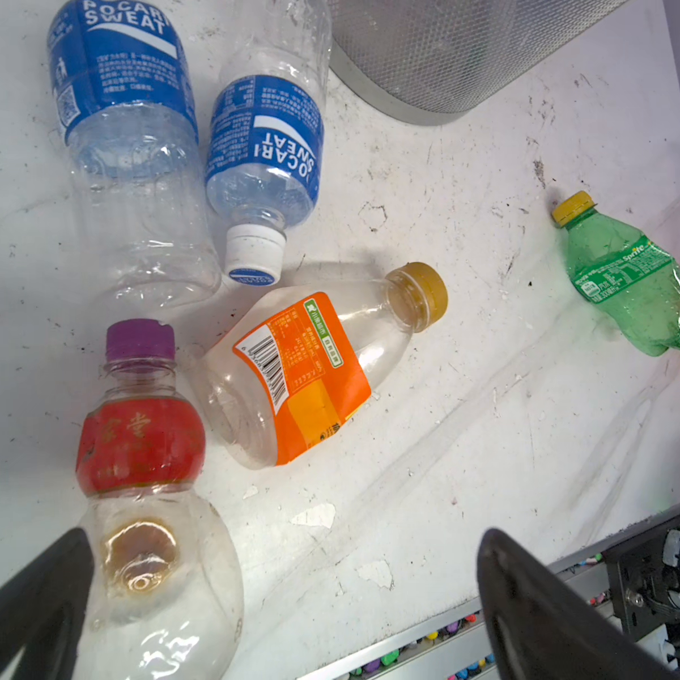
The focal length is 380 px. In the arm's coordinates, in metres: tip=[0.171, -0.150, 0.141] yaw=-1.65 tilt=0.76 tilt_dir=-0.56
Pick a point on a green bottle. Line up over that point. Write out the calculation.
Green bottle: pixel (625, 275)
Spot straight below the gripper: (190, 478)
Offset right in the picture ≈ 0.367 m
Offset up in the picture ≈ 0.143 m
Picture right, in the arm's axes = (cos(yaw), sin(yaw)) = (cos(-1.65), sin(-1.65)) = (-0.079, -0.997)
Picture up, in the arm's axes = (-sin(yaw), cos(yaw)) = (0.997, -0.079)
Move = offset right · picture right + offset up · picture up = 0.367 · (-0.079, -0.997) + 0.143 · (0.997, -0.079) = (0.114, -0.377) m
Target = tip + move = (0.171, -0.150) + (0.114, -0.377) = (0.285, -0.527) m
Distance to move = √(0.114² + (-0.377)²) = 0.394 m
Already lined up (within 0.02 m)? 0.394 ≥ 0.02, so no
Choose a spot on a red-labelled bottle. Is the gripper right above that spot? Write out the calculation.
Red-labelled bottle: pixel (160, 546)
Spot straight below the gripper: (190, 478)
Offset right in the picture ≈ -0.021 m
Offset up in the picture ≈ -0.015 m
Picture right, in the arm's axes = (cos(yaw), sin(yaw)) = (cos(-1.65), sin(-1.65)) = (-0.079, -0.997)
Picture up, in the arm's axes = (-sin(yaw), cos(yaw)) = (0.997, -0.079)
Move = offset right · picture right + offset up · picture up = -0.021 · (-0.079, -0.997) + (-0.015) · (0.997, -0.079) = (-0.013, 0.022) m
Target = tip + move = (0.171, -0.150) + (-0.013, 0.022) = (0.158, -0.128) m
Distance to move = √((-0.013)² + 0.022²) = 0.026 m
Lined up (within 0.02 m)? 0.026 ≥ 0.02, so no
